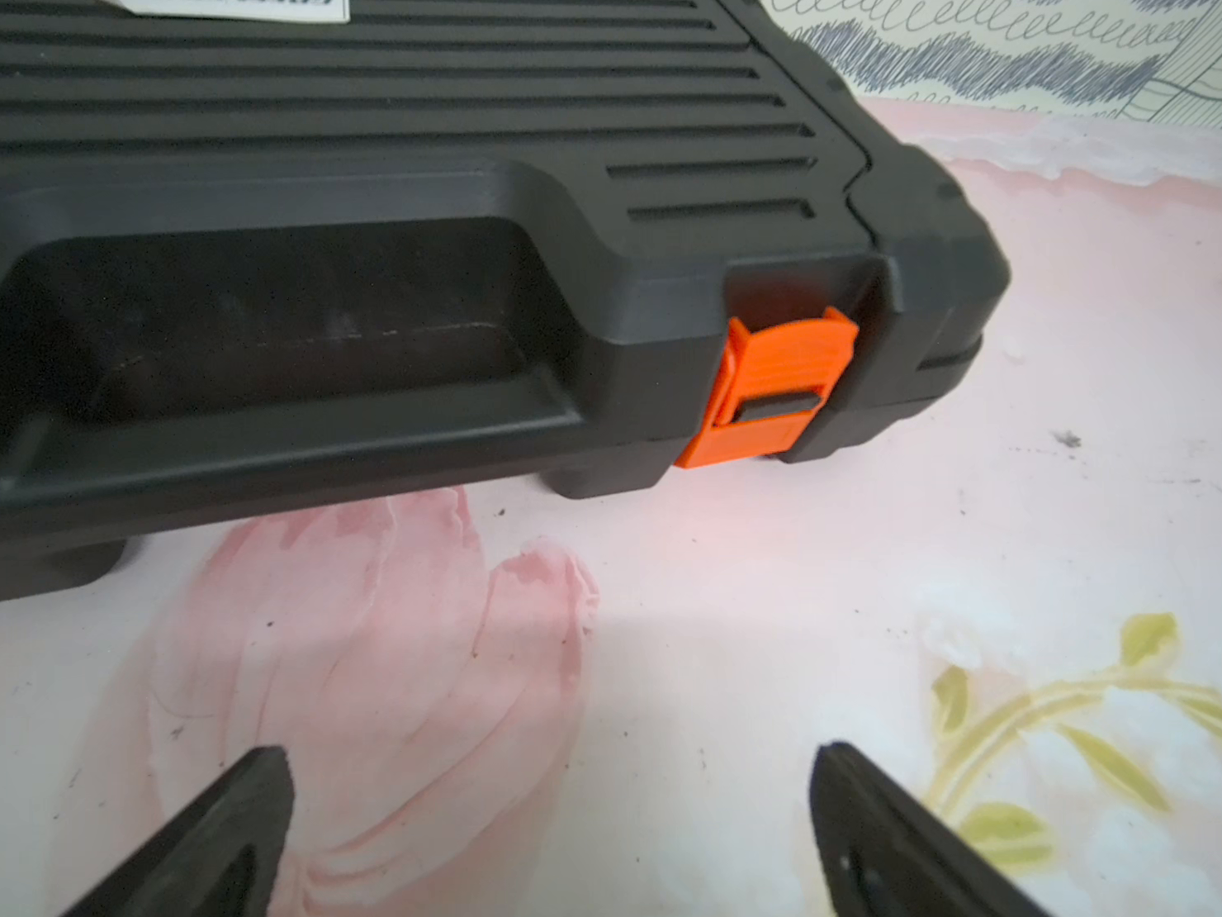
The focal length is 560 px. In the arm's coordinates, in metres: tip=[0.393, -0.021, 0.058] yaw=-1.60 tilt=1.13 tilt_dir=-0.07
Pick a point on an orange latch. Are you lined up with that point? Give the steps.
Orange latch: pixel (783, 365)
Going straight down, the gripper lands at: (537, 813)
Error right in the image ≈ 0.057 m
Error up in the image ≈ 0.083 m
Image right, in the arm's axes = (cos(yaw), sin(yaw)) = (cos(-1.60), sin(-1.60)) = (-0.029, -1.000)
Image up, in the arm's axes = (-sin(yaw), cos(yaw)) = (1.000, -0.029)
Move = error right × image right + error up × image up = 0.057 × (-0.029, -1.000) + 0.083 × (1.000, -0.029) = (0.081, -0.059) m
Goal = tip + move = (0.393, -0.021) + (0.081, -0.059) = (0.474, -0.080) m
Length of the move = √(0.081² + (-0.059)²) = 0.100 m
Lined up (within 0.02 m)? 0.100 ≥ 0.02, so no
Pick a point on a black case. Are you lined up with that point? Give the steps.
Black case: pixel (177, 273)
Going straight down, the gripper lands at: (537, 813)
Error right in the image ≈ -0.085 m
Error up in the image ≈ 0.089 m
Image right, in the arm's axes = (cos(yaw), sin(yaw)) = (cos(-1.60), sin(-1.60)) = (-0.029, -1.000)
Image up, in the arm's axes = (-sin(yaw), cos(yaw)) = (1.000, -0.029)
Move = error right × image right + error up × image up = -0.085 × (-0.029, -1.000) + 0.089 × (1.000, -0.029) = (0.091, 0.082) m
Goal = tip + move = (0.393, -0.021) + (0.091, 0.082) = (0.484, 0.061) m
Length of the move = √(0.091² + 0.082²) = 0.122 m
Lined up (within 0.02 m)? 0.122 ≥ 0.02, so no
